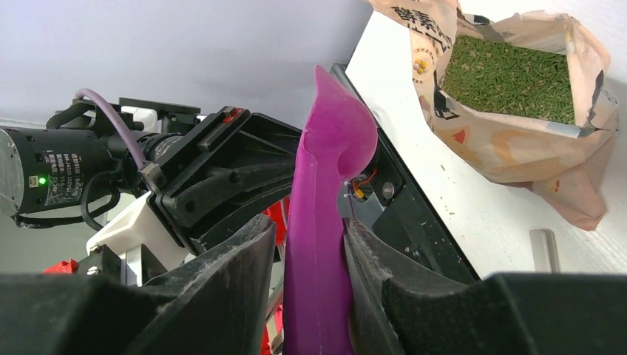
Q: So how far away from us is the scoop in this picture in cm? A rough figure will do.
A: 17 centimeters
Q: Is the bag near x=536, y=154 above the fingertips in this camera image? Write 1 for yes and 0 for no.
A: 1
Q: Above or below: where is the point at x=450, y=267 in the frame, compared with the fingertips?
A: Below
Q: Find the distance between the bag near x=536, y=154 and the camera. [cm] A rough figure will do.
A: 25 centimeters
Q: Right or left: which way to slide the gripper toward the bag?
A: Right
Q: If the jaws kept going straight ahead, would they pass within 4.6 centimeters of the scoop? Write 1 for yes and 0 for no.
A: 1
